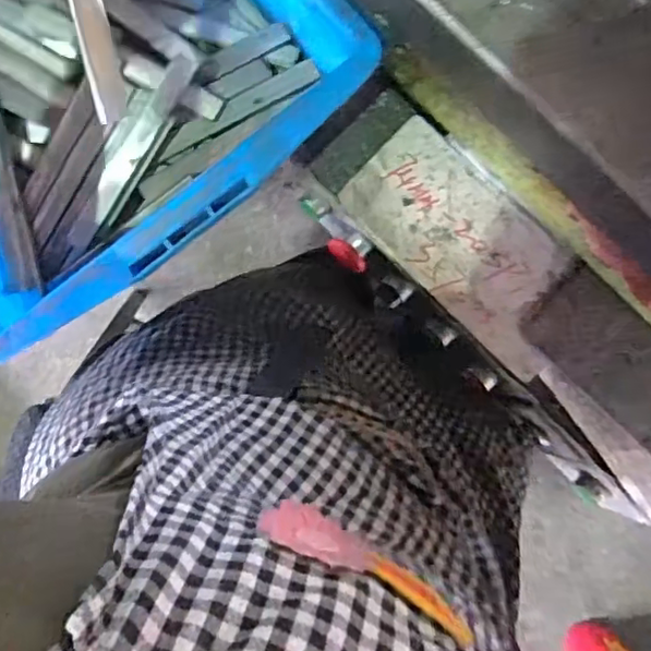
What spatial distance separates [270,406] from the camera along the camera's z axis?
1.184ft

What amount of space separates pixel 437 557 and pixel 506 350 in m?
0.214

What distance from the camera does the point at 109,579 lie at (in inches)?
6.89

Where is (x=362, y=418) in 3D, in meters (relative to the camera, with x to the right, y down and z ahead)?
(0.017, 0.053, 0.428)

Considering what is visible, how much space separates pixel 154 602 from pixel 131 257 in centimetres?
28.3

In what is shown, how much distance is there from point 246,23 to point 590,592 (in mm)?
1249

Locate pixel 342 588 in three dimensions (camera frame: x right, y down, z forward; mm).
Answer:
(1, 77, 217)

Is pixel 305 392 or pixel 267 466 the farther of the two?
pixel 305 392

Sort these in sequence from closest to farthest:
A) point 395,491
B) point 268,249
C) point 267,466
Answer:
point 267,466
point 395,491
point 268,249

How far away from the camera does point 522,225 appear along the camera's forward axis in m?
0.534

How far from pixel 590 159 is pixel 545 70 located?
56 millimetres

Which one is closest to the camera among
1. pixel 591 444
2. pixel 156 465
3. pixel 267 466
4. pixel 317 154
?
pixel 156 465

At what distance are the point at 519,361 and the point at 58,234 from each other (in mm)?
375

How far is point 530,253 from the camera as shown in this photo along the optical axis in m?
0.536

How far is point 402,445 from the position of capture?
42.4cm

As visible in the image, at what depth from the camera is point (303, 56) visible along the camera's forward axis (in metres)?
0.528

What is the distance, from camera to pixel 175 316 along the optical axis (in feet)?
1.661

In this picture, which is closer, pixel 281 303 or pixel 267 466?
pixel 267 466

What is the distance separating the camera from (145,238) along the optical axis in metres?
0.425

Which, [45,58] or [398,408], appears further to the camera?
[398,408]

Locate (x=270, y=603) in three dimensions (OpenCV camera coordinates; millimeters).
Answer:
(-19, 78, 202)

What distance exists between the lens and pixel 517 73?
14.51 inches

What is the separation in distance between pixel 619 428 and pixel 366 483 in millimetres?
282
